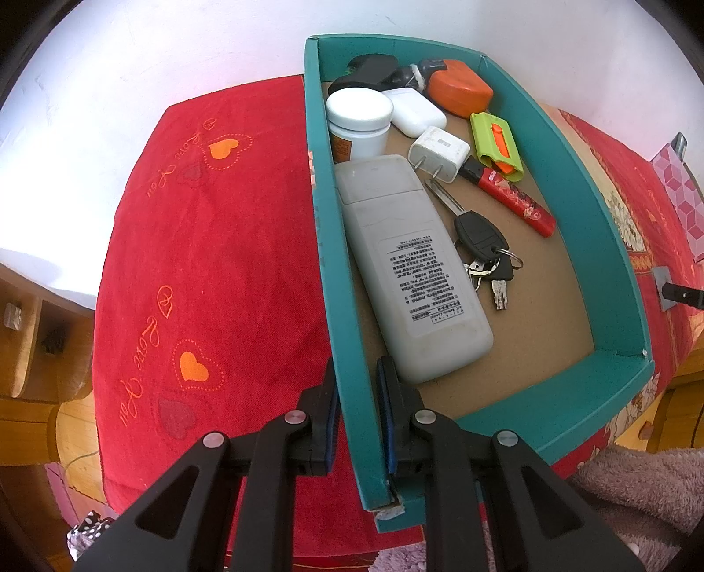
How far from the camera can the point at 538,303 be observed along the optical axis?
0.517 feet

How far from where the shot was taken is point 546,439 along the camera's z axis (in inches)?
3.91

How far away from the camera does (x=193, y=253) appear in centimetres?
16.4

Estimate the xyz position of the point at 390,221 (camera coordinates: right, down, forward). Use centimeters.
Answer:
(1.9, -4.1, 14.7)

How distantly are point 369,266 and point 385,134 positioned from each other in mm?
94

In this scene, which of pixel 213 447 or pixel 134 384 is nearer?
pixel 213 447

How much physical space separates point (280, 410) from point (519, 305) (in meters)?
0.16

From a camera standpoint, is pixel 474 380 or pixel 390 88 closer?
pixel 474 380

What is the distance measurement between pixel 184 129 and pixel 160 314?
194 millimetres

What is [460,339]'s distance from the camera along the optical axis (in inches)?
5.20

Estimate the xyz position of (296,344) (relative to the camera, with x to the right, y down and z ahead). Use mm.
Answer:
(-35, 29, 152)

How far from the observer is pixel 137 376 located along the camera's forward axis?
139 mm

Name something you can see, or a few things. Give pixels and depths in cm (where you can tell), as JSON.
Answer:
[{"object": "grey remote", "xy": [409, 269], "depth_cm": 14.0}, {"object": "red lighter", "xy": [513, 200], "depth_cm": 17.0}, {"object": "teal cardboard box", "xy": [585, 207]}, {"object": "fluffy pink fabric", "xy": [634, 497]}, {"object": "white charger", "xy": [439, 153], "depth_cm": 16.4}, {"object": "white jar", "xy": [360, 119], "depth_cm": 14.0}]

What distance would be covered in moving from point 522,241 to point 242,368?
8.18 inches

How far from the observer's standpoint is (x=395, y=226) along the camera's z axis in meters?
0.15

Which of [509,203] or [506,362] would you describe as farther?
[509,203]

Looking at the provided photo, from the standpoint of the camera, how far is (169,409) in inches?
5.36

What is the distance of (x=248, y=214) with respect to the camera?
0.17 meters
